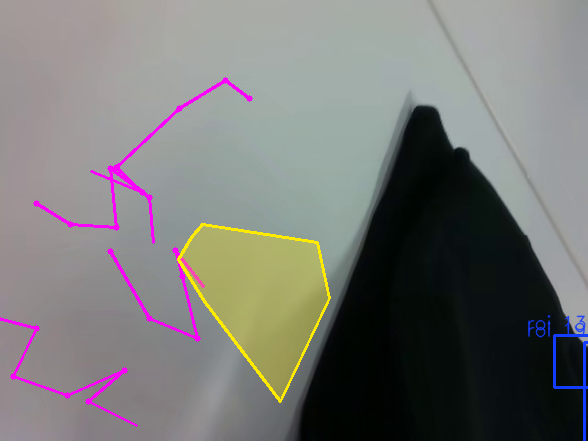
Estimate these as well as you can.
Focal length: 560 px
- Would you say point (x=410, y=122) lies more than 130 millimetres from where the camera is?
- yes
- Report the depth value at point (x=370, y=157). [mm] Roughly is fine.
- Point (x=370, y=157) sits about 255 millimetres away.
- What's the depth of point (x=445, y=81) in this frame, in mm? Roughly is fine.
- Point (x=445, y=81) sits about 319 millimetres away.
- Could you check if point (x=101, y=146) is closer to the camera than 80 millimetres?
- no
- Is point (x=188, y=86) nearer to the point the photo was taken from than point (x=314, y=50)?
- yes
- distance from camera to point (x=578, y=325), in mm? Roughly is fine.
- Roughly 415 millimetres.
